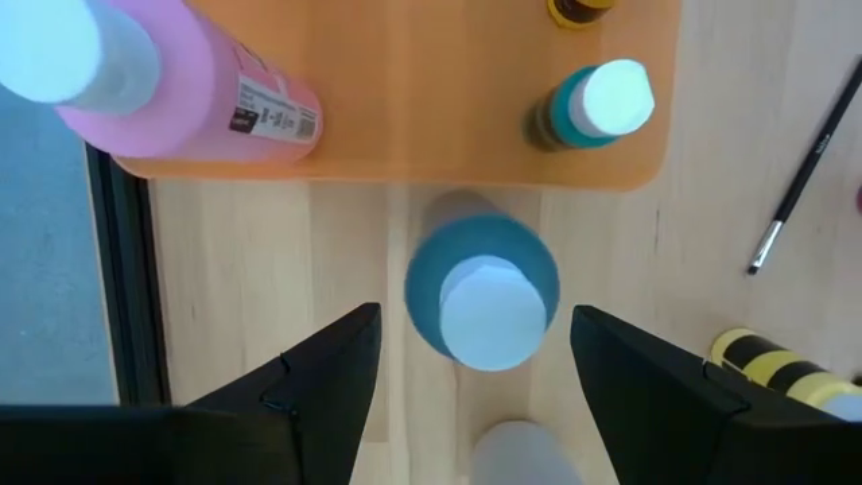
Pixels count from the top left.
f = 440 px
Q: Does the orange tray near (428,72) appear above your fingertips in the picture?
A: Yes
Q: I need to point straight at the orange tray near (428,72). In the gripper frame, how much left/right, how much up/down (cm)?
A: 1.4 centimeters to the left / 6.5 centimeters up
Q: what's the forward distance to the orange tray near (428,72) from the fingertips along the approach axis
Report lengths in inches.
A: About 6.9 inches
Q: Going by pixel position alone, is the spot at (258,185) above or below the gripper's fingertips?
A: Above
